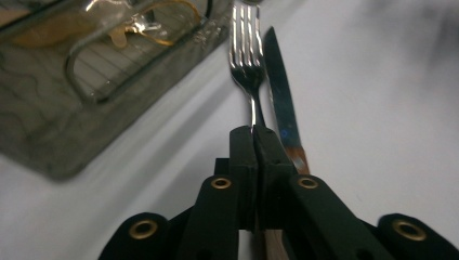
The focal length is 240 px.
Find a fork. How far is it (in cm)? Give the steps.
Pixel: (246, 50)
Edges: (230, 64), (262, 64)
Apparent size = 262 − 230 = 32 px
Actual size ≈ 2.3 cm
Depth = focal length × actual size / apparent size = 240 × 2.3 / 32 = 17.2 cm
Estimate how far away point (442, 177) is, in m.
0.14
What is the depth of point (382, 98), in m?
0.17
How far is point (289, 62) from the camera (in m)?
0.17
